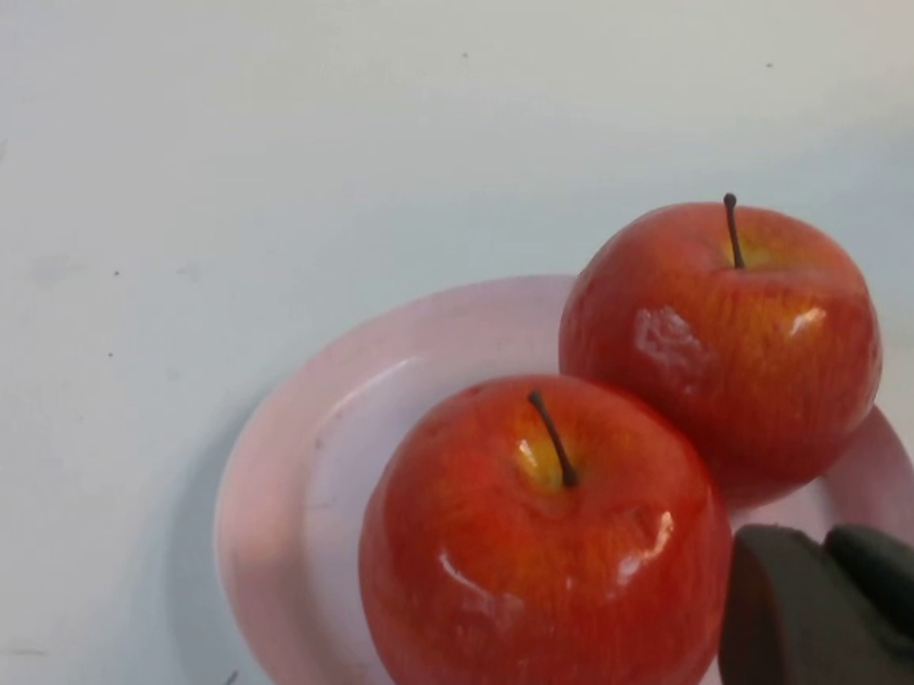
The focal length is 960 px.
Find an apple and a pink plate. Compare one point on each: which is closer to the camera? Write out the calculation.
Apple: at (731, 317), depth ≈ 22.2 cm
Pink plate: at (310, 453), depth ≈ 30.5 cm
Comparison: 22.2 < 30.5
Closer to the camera: apple
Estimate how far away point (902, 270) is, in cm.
35.1
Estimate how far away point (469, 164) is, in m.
0.440
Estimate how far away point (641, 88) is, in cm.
47.8
